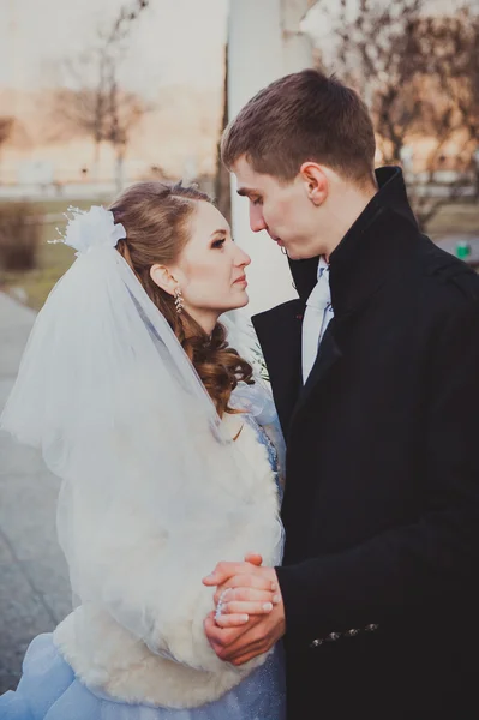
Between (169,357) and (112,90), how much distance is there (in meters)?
11.5

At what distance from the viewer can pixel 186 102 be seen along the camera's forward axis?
12.7 meters

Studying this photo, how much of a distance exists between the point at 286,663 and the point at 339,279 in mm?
908

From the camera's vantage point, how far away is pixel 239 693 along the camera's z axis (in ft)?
7.07

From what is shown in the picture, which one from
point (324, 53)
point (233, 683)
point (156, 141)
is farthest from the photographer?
point (156, 141)

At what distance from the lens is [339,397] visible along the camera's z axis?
1846mm

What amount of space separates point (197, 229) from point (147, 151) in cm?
1113

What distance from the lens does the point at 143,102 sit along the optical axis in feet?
43.0

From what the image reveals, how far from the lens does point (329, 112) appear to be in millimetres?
1898

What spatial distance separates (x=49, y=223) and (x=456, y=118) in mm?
6518

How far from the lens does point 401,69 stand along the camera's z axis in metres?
10.2

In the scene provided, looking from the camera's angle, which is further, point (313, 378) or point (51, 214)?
point (51, 214)

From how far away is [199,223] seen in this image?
2.44 m

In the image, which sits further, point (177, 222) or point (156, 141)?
point (156, 141)

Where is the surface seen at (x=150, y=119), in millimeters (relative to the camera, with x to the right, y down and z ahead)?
(-1382, -3744, 13102)

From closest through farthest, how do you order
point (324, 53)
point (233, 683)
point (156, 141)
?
point (233, 683) < point (324, 53) < point (156, 141)

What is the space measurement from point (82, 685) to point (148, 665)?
9.3 inches

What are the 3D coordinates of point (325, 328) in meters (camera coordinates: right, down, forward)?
(0.21, -0.08, 2.00)

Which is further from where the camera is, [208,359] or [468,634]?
[208,359]

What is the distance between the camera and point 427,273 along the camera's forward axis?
1803mm

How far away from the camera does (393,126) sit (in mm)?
10695

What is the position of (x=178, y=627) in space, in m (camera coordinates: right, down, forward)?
(-0.14, 0.62, 1.95)

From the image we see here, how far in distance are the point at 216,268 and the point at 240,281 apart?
3.8 inches
